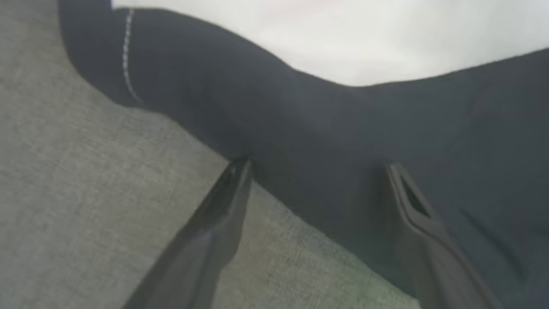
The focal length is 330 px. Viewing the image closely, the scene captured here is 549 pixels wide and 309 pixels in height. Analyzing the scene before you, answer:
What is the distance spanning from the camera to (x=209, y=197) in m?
0.09

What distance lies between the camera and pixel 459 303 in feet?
0.20

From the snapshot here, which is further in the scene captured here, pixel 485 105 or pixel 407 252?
pixel 485 105

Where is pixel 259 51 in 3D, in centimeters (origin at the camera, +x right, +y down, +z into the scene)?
(-0.5, -3.4, 10.9)

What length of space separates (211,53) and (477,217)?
0.360ft

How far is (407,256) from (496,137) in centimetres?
7.1

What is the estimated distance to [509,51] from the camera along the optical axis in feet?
0.39

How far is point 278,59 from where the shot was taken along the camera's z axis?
11.1cm

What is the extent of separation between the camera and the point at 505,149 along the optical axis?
0.386ft

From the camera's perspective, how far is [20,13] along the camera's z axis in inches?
4.69

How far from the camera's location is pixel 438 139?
0.12m

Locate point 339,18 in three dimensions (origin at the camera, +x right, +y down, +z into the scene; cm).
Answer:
(2.3, -4.9, 11.5)

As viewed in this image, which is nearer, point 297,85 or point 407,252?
point 407,252

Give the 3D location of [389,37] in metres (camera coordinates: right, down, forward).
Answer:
(0.043, -0.043, 0.116)

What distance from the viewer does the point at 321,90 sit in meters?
0.11

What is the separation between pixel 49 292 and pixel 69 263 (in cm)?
1.1

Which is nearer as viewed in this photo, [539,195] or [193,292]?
[193,292]

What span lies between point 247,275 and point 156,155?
51mm

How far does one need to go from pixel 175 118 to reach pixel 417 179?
87 millimetres

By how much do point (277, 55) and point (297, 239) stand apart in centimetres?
6.4

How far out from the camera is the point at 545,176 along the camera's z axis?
11.7cm
